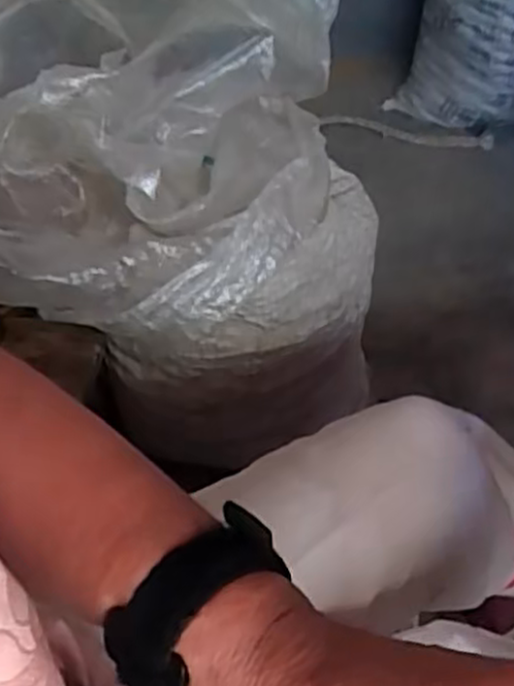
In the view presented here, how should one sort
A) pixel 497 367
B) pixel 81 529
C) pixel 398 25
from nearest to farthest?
pixel 81 529, pixel 497 367, pixel 398 25

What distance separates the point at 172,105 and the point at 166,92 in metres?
0.023

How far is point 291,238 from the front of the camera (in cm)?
63.4

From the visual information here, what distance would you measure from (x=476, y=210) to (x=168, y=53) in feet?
2.711

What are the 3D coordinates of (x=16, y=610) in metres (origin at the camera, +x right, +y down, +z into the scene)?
(-0.051, 0.057, 0.165)

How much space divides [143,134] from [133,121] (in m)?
0.037

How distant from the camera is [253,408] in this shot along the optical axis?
0.793 meters

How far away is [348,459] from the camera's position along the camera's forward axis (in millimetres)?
457

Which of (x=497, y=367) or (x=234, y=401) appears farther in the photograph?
(x=497, y=367)

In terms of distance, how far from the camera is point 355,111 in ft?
4.862

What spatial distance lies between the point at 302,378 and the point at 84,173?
12.32 inches

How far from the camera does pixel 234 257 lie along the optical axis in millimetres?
620

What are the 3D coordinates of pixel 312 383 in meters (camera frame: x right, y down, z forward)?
(0.061, 0.044, 0.804)

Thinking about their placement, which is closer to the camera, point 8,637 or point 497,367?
point 8,637

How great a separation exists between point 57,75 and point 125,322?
19.5 cm

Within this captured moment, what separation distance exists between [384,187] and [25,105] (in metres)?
0.880

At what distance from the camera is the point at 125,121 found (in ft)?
1.983

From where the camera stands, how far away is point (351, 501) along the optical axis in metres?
0.442

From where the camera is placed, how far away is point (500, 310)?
3.662 ft

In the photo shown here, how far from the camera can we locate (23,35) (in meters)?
0.696

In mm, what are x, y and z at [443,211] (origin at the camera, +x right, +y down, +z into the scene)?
(329, -233, 1283)

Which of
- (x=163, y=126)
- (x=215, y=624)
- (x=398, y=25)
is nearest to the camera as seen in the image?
(x=215, y=624)
